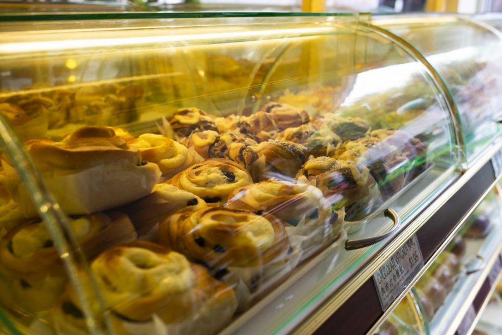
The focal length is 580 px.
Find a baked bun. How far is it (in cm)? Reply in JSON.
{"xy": [293, 210], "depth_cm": 55.6}
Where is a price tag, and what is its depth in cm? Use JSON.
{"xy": [398, 272], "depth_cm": 64.1}
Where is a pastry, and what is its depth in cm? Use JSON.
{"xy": [232, 247], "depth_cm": 49.8}
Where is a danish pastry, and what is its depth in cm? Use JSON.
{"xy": [211, 179], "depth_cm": 58.6}
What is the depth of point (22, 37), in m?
0.59
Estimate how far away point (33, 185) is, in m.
0.43
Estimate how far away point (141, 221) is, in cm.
51.3
